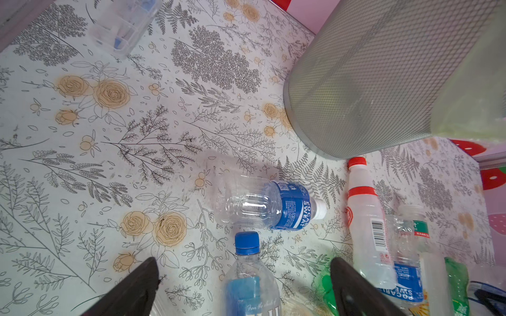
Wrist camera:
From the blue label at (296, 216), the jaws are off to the left as seen in the photo.
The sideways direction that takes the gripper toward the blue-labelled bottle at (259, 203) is right.
